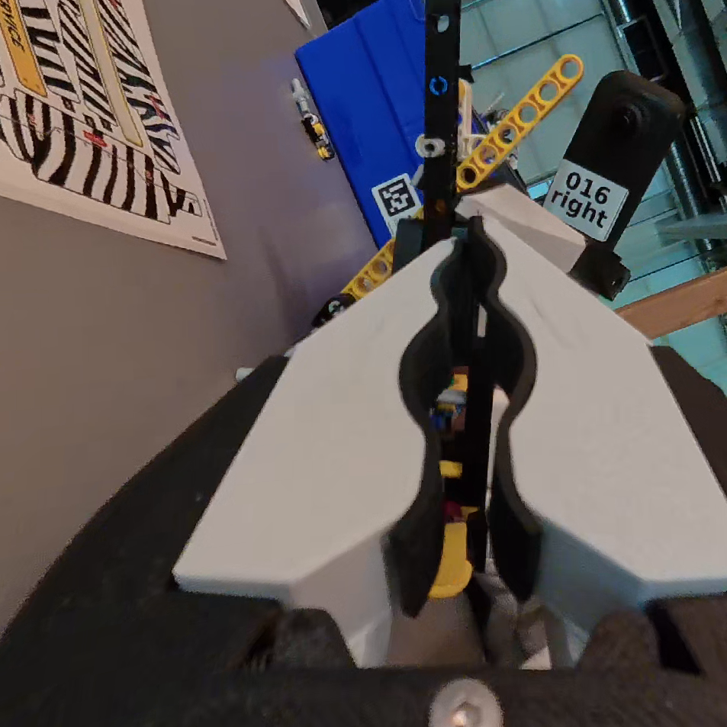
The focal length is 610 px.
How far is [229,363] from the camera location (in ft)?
0.67

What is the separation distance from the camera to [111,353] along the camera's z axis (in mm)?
159

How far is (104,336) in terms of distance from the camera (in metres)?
0.16

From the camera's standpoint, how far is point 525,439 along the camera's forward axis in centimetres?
7.9

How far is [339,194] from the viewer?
421 mm

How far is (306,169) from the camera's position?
1.196ft

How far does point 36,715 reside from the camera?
0.209ft

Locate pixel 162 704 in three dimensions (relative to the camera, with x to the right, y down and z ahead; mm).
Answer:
(-16, 29, 62)

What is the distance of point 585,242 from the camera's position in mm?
210

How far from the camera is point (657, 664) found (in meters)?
0.06
